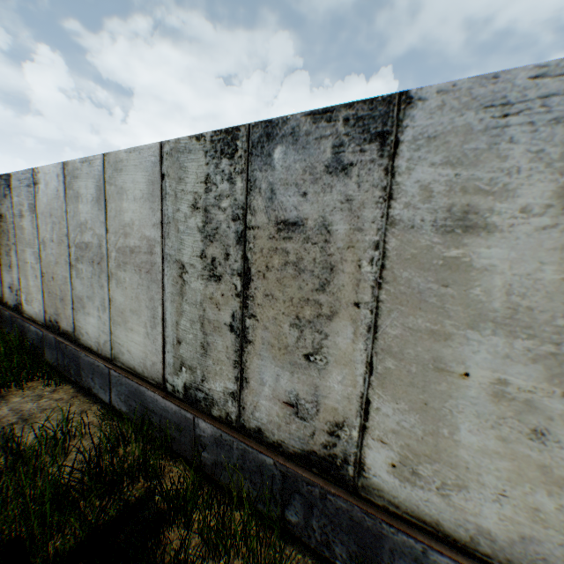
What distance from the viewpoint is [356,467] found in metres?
2.23

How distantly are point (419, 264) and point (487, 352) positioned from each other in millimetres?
654

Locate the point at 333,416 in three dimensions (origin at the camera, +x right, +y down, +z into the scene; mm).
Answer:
(420, 1094, 2295)

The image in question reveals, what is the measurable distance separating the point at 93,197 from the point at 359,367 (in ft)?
13.6

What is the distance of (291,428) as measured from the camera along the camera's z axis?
2.54 m

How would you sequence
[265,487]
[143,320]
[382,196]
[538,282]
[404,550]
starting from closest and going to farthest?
[538,282] < [382,196] < [404,550] < [265,487] < [143,320]

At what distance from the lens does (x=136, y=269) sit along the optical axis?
3.60m

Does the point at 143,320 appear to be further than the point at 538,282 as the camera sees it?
Yes

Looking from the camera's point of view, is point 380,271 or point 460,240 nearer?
point 460,240

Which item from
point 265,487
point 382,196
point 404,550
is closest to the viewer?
point 382,196

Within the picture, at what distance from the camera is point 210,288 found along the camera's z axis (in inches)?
115

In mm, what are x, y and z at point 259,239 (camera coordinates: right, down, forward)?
(-200, -380, 2510)

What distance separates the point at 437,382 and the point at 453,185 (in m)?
1.26

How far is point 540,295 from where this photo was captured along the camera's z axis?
1537 millimetres

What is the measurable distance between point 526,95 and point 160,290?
3490mm

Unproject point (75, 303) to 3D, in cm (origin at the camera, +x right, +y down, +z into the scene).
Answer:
(-341, 36, 465)

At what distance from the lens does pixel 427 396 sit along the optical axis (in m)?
1.90

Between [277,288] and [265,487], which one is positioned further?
[265,487]

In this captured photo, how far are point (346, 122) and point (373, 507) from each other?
288 centimetres

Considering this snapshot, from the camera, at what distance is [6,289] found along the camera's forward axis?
652 cm

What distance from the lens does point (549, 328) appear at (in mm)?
1532

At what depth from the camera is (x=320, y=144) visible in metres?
2.12

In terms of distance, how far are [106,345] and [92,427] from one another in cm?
115
